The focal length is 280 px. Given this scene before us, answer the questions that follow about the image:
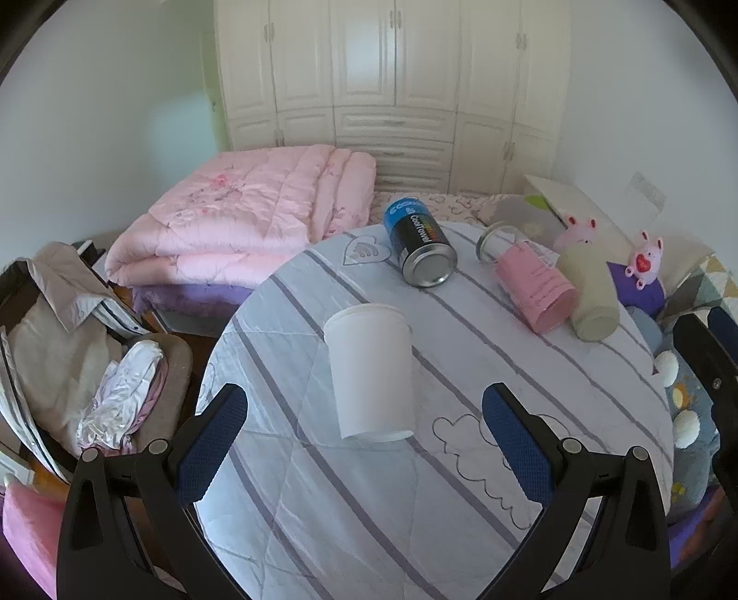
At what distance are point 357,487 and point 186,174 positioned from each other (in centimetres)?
309.9

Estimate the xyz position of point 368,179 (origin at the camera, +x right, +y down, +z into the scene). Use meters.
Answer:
(0.027, -0.547, 1.173)

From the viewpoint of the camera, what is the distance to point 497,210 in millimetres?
1133

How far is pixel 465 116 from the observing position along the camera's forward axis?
4.677ft

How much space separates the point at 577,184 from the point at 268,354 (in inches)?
75.48

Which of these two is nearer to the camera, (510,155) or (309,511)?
(309,511)

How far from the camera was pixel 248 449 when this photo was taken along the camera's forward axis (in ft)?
0.620

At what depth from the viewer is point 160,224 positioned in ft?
2.559

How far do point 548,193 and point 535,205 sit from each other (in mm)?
246

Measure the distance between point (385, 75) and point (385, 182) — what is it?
751mm

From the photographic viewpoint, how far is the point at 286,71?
4.309ft

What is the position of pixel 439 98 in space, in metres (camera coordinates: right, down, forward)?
(0.472, -1.262, 1.369)

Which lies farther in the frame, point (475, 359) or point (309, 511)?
point (475, 359)

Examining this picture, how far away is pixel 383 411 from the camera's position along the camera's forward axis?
174 mm

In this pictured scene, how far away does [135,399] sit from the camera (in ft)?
1.485

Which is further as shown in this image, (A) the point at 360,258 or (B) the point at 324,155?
(B) the point at 324,155

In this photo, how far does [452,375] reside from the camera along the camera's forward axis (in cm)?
23.8

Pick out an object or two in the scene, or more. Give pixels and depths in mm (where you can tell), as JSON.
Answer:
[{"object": "white paper cup", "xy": [371, 369], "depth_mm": 188}, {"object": "pink-filled glass", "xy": [531, 282]}, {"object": "cream cup", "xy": [591, 296], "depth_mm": 234}, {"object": "blue-black can", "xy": [420, 247], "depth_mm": 281}, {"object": "round striped table", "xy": [461, 485], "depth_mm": 169}, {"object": "clothes-covered chair", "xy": [69, 342]}]
